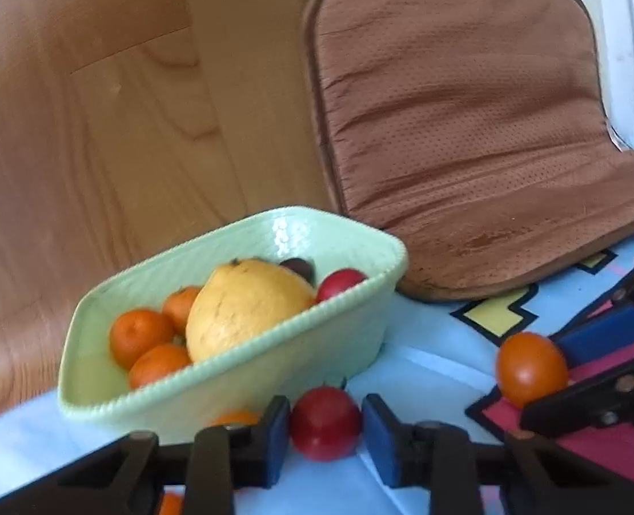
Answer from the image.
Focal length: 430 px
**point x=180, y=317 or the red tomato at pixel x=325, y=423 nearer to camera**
The red tomato at pixel x=325, y=423, it seems.

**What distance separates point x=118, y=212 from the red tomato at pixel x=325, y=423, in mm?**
I get 231 mm.

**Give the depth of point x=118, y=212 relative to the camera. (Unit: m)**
The depth is 0.29 m.

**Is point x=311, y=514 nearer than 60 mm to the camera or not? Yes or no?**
No

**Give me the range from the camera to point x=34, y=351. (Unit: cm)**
That's 28 cm.

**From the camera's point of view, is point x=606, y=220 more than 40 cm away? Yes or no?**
No

